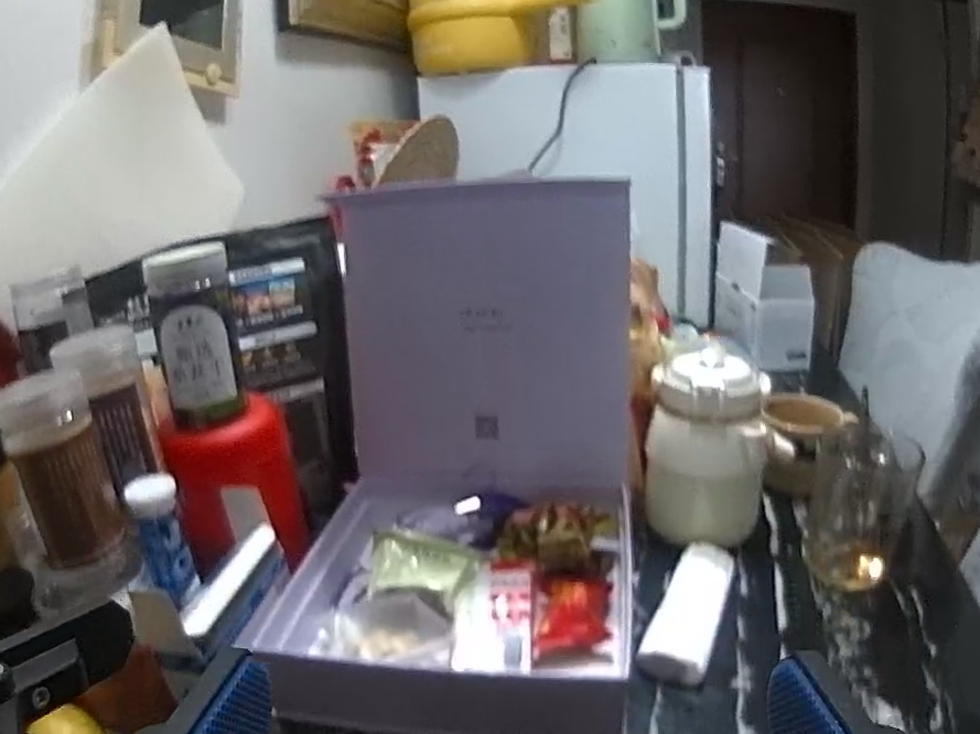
On a centred gripper, which side is a bumper pad against the white paper @ (127, 175) least needed, right or left? Return JSON. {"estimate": "right"}
Someone facing the camera is told to glance toward the white jar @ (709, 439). With 12 o'clock straight ahead, should they glance nearer 3 o'clock or 9 o'clock? Return JSON. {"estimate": "9 o'clock"}
If the camera panned left, would the white jar's distance from the centre of the view grow? Return JSON. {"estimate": "yes"}
